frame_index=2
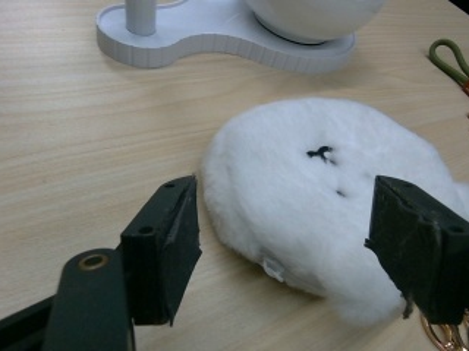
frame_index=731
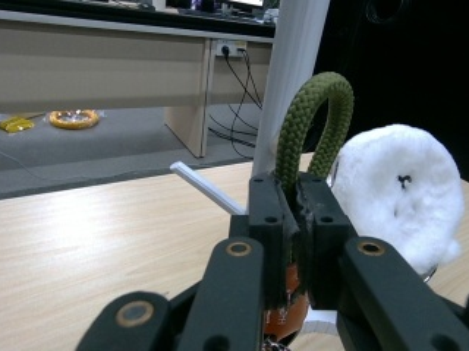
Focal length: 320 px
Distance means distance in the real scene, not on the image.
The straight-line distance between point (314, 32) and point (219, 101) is 1.559 m.
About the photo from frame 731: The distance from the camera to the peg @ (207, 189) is 0.181 m.
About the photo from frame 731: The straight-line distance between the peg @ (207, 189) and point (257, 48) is 1.539 m.
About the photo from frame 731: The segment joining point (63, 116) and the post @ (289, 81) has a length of 2.154 m.
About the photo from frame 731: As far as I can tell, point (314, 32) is 0.133 m from the camera.
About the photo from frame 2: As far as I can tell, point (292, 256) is 0.133 m from the camera.
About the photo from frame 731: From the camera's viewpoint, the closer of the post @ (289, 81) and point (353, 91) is the post @ (289, 81).
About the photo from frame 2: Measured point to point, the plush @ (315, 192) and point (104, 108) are 0.128 m apart.
